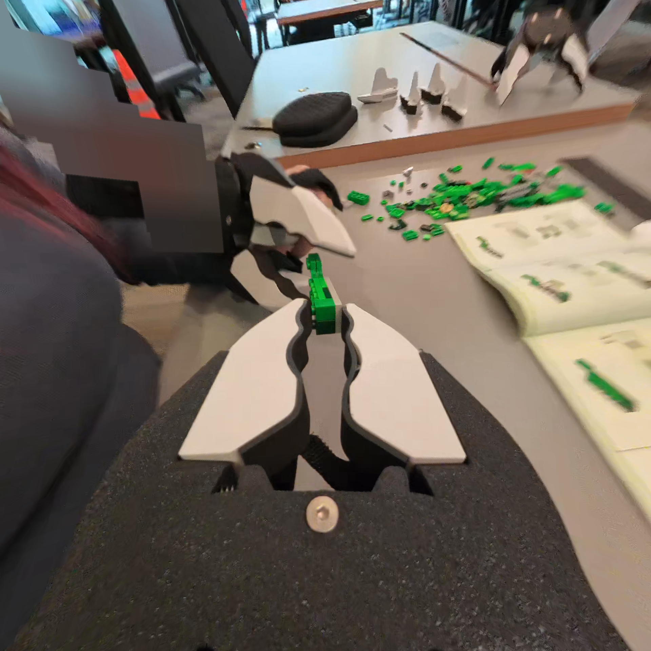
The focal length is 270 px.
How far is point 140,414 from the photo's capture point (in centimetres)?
24.0

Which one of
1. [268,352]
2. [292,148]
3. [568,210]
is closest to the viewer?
[268,352]

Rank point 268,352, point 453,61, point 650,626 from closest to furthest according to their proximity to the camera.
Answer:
point 268,352 → point 650,626 → point 453,61

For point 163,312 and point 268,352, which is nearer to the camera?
point 268,352

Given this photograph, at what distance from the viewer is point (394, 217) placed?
0.396m

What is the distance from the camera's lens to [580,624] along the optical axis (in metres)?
0.041

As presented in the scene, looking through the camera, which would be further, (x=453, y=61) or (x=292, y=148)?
(x=453, y=61)

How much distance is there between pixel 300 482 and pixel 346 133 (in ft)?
1.959

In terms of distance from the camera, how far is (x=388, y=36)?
3.633 ft

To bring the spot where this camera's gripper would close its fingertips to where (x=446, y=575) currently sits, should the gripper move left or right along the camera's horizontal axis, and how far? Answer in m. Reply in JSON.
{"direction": "right", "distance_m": 0.018}

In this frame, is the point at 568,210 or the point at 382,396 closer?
the point at 382,396

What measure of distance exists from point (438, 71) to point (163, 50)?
55.2cm

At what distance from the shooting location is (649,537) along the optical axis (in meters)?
0.164

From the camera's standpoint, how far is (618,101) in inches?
18.58

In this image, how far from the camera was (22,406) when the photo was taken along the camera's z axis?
15.1cm

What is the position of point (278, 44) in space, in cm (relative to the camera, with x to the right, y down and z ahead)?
(-59.2, -351.8, 341.6)

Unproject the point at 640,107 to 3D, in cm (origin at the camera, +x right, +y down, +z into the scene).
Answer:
(233.5, -161.1, 202.3)

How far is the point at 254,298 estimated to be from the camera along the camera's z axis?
0.666ft

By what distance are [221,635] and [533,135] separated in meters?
0.719

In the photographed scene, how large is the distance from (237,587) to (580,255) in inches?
15.95

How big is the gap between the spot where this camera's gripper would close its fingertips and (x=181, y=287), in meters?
0.315

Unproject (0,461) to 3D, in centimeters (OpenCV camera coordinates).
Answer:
(-16.4, 6.9, 13.8)

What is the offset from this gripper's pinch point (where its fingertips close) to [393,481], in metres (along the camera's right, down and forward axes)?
(0.014, 0.042, -0.086)

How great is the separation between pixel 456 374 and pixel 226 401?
22.2 cm

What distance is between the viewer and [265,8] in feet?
10.015

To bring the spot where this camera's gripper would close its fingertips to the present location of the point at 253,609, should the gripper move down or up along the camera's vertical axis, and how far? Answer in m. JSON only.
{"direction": "down", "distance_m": 0.050}

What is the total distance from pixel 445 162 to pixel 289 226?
1.447 ft
